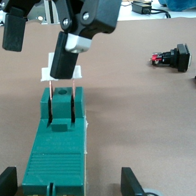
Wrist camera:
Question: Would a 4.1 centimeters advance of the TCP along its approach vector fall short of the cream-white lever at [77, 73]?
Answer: No.

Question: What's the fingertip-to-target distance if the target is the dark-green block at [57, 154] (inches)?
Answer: About 1.6 inches.

